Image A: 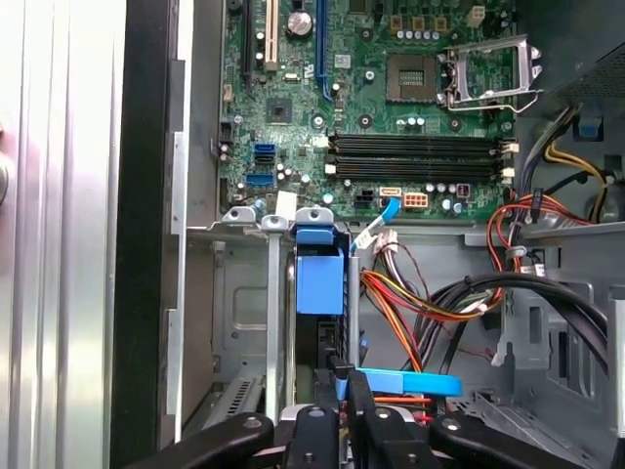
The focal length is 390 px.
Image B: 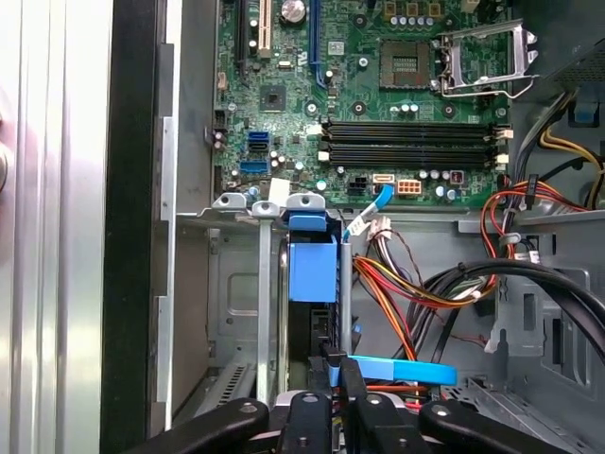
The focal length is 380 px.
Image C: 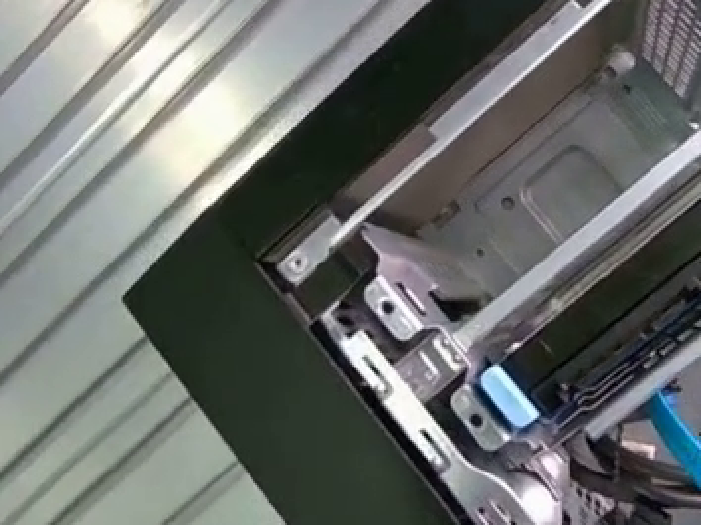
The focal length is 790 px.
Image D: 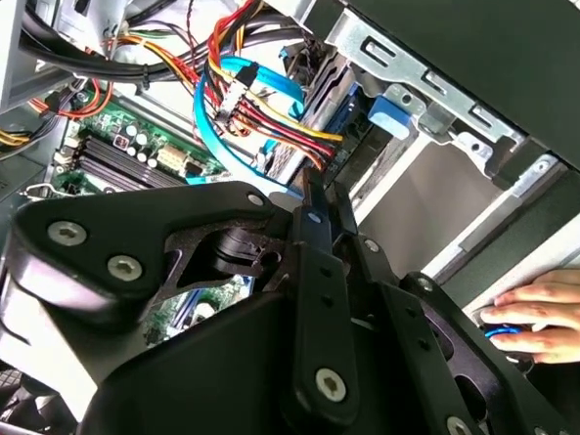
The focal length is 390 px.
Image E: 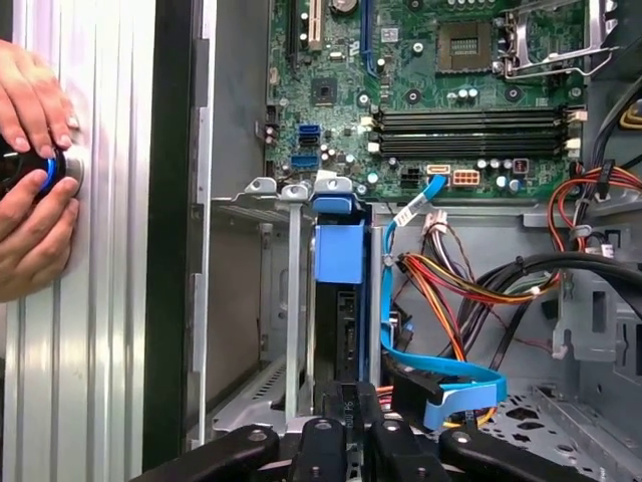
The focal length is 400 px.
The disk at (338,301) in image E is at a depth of 19 centimetres.
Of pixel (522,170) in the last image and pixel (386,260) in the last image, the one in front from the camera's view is pixel (386,260) in the last image.
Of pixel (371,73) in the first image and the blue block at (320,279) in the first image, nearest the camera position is the blue block at (320,279) in the first image.
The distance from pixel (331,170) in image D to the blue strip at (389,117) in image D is 3 centimetres.
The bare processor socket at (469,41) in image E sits 31 centimetres from the camera.
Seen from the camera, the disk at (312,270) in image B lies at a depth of 17 centimetres.
